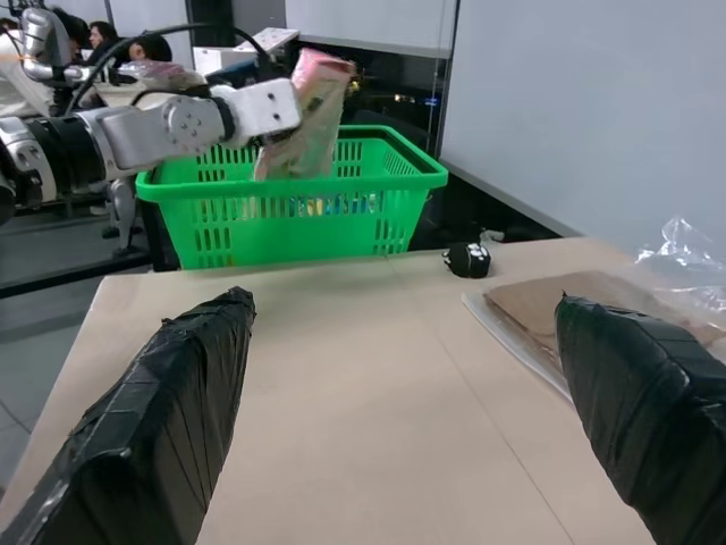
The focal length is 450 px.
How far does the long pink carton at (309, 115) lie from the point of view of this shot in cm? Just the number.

49.0

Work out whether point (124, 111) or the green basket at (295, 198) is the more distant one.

green basket at (295, 198)

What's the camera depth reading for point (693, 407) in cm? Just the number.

6.0

